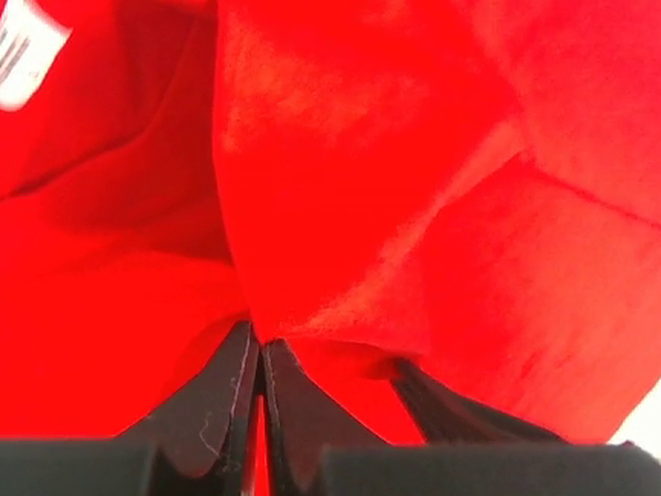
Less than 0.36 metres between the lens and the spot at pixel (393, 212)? Yes
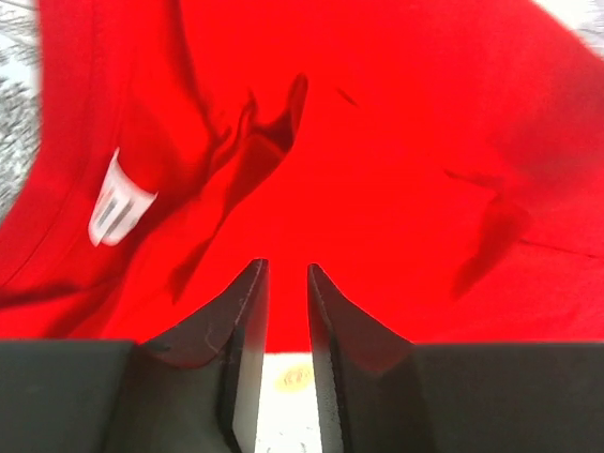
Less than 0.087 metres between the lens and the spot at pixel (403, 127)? No
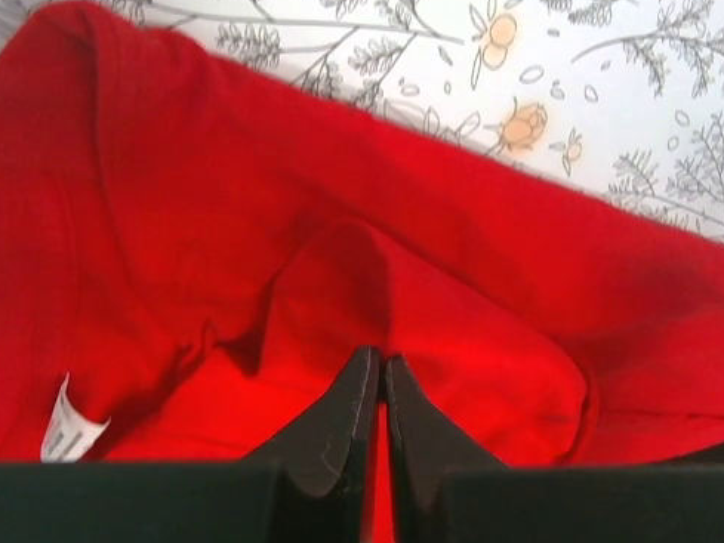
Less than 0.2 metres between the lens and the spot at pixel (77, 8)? Yes
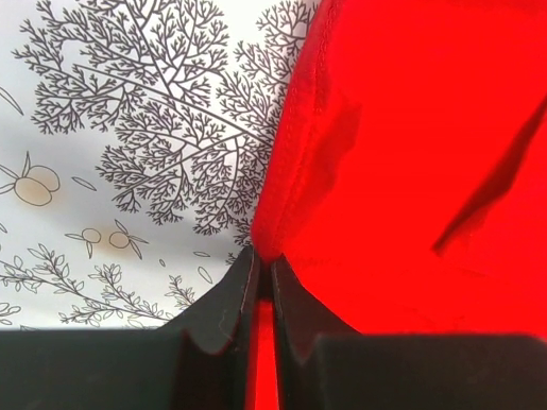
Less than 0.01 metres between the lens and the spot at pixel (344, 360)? No
